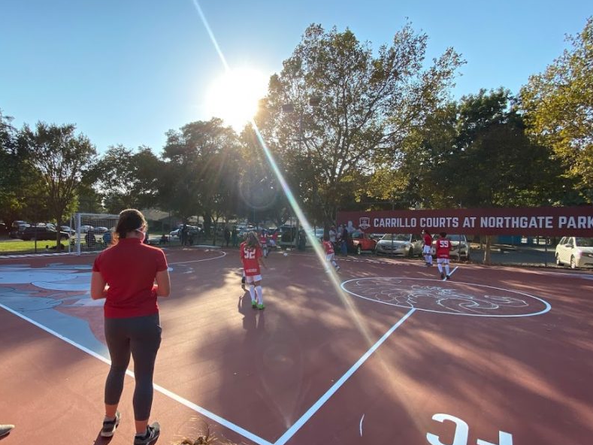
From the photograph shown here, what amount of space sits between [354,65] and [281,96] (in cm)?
518

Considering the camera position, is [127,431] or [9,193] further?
[9,193]

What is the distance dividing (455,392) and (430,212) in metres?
18.7

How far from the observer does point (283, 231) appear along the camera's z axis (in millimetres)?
37019

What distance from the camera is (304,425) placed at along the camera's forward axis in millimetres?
3630

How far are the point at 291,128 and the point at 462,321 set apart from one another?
20.4 m

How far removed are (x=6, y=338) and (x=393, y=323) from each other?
23.0 ft

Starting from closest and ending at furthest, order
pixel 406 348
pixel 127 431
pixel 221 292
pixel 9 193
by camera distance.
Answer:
1. pixel 127 431
2. pixel 406 348
3. pixel 221 292
4. pixel 9 193

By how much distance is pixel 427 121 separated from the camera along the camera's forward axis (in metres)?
24.4

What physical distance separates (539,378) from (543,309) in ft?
17.1

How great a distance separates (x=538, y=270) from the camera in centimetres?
1823

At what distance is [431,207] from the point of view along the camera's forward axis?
33.1m

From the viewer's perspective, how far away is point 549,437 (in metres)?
3.69

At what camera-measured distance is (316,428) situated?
3.61 metres

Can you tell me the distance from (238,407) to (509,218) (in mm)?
20096

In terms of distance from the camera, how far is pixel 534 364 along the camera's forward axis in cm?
564

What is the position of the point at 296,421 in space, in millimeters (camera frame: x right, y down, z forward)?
(-10, 2002, 3704)

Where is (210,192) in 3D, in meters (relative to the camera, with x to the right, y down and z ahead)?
(-7.18, -2.52, 30.35)

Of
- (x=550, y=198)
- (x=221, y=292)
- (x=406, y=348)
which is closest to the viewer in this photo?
(x=406, y=348)

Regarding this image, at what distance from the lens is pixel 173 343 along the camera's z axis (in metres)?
5.88

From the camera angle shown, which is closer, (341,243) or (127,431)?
(127,431)

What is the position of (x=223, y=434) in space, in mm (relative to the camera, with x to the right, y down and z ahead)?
(-696, 2003, 3416)
